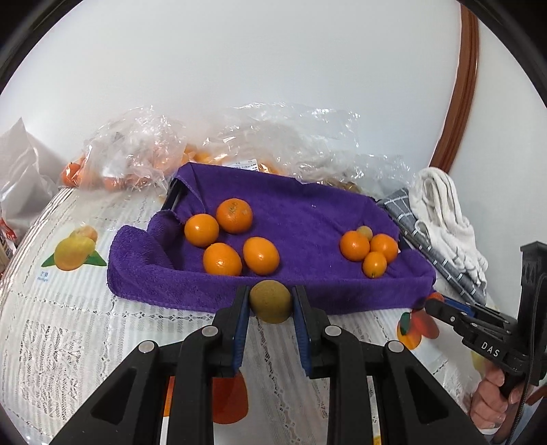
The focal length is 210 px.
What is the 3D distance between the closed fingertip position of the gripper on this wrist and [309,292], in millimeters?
44

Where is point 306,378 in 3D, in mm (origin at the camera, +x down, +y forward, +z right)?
(105, 131, 27)

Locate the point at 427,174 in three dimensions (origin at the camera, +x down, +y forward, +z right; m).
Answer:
(-0.145, 0.364, 0.356)

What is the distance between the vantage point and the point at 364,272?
0.232 m

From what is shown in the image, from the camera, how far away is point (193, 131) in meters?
0.327

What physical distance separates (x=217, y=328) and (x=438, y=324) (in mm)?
283

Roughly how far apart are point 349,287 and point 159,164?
275mm

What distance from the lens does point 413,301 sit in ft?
0.682

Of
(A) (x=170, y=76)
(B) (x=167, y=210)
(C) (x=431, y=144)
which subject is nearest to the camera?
(B) (x=167, y=210)

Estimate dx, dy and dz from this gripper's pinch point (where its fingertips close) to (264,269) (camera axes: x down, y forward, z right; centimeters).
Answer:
(-0.7, 5.4, -0.5)

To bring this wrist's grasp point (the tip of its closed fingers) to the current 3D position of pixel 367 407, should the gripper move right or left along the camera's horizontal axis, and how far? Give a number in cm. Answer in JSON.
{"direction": "right", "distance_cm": 2.8}

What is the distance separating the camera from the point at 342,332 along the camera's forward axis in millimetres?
75

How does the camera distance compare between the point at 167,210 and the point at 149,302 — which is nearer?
the point at 149,302

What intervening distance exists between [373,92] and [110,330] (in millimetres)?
594

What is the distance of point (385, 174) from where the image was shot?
35.4 centimetres

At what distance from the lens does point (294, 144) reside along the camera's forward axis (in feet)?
1.148

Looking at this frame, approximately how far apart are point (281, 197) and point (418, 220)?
27.1 cm

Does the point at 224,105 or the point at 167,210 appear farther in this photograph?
the point at 224,105

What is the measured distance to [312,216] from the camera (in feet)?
1.016

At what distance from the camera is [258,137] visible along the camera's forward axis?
1.066 feet

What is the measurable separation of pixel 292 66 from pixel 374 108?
221 mm

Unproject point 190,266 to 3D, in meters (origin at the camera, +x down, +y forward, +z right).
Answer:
(0.025, 0.181, -0.072)

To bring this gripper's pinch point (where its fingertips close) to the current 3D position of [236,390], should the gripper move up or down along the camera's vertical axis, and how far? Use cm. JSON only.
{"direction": "down", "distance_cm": 6.7}

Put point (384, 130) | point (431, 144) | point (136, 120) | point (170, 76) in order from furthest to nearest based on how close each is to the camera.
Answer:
1. point (431, 144)
2. point (384, 130)
3. point (170, 76)
4. point (136, 120)

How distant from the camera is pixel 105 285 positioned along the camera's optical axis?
0.139 meters

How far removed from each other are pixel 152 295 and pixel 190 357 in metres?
0.097

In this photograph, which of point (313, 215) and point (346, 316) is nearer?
point (346, 316)
